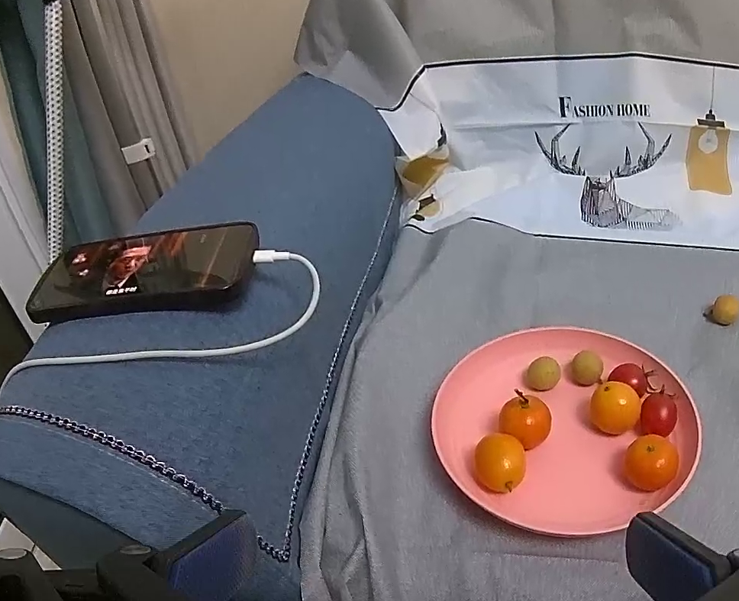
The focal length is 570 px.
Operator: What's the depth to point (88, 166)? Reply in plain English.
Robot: 79.8 cm, roughly.
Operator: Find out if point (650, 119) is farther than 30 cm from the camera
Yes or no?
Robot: yes
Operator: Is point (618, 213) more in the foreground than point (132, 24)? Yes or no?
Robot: yes
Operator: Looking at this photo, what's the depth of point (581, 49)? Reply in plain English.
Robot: Approximately 64.8 cm.
